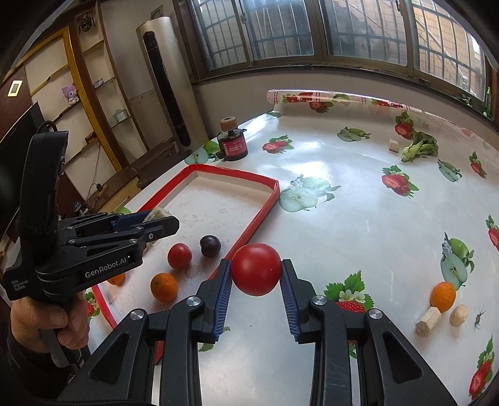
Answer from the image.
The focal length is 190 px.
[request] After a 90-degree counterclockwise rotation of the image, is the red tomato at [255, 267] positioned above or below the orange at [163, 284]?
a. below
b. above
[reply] b
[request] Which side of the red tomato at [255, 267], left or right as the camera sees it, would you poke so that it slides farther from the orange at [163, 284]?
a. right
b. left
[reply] b
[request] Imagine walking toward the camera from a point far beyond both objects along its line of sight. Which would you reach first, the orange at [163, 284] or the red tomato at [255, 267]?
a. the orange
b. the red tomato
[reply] a
